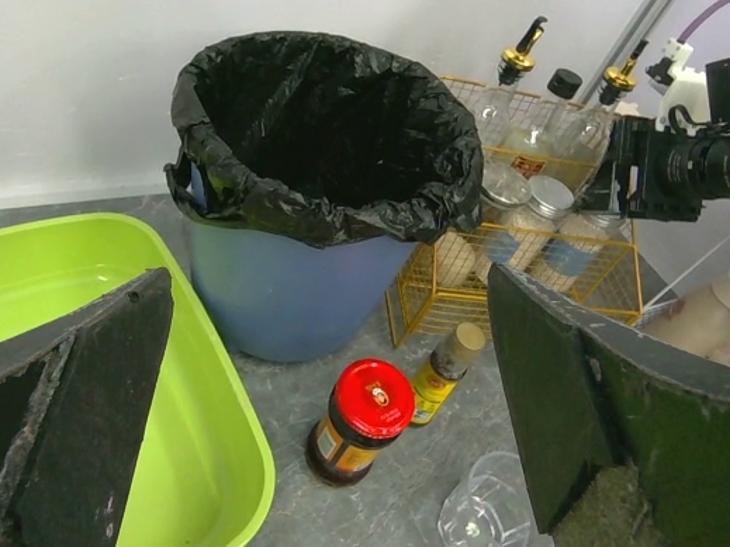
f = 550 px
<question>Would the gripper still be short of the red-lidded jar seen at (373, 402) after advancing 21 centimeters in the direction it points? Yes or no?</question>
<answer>no</answer>
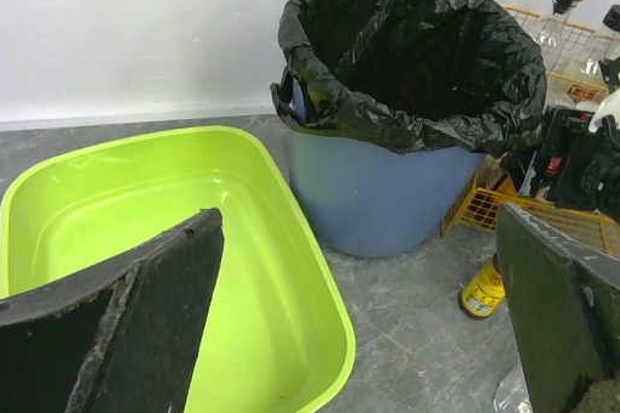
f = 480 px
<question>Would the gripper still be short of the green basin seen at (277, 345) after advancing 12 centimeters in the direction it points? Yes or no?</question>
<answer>no</answer>
